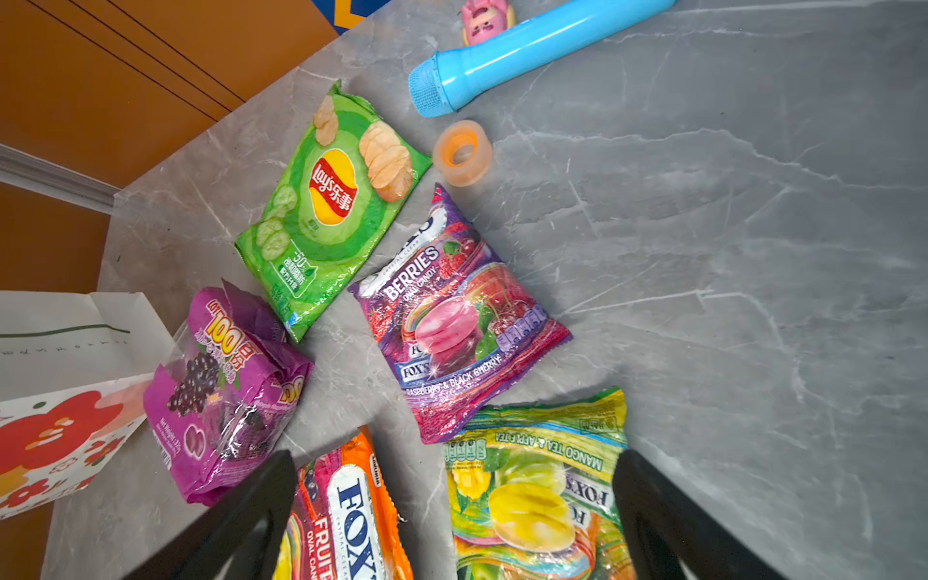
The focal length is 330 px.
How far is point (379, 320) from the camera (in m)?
0.26
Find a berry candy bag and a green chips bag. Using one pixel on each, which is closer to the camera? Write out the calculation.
Berry candy bag: pixel (462, 329), depth ≈ 24.1 cm
Green chips bag: pixel (353, 172), depth ≈ 33.3 cm
Comparison: 24.1 < 33.3
Closer to the camera: berry candy bag
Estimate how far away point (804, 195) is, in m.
0.19
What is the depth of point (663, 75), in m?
0.24
